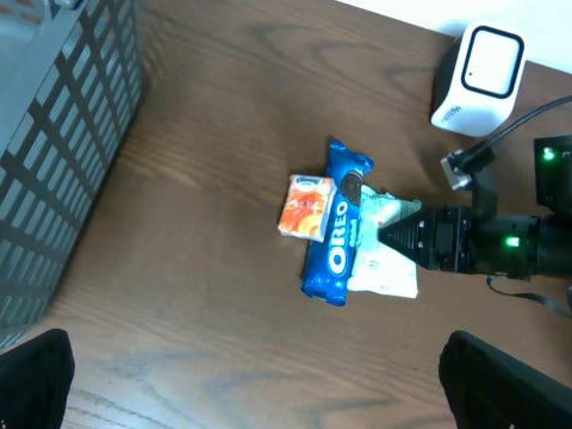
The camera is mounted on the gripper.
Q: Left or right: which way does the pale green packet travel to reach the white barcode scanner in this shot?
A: right
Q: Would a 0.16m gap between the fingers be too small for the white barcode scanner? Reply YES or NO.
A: NO
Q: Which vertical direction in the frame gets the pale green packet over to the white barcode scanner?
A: up
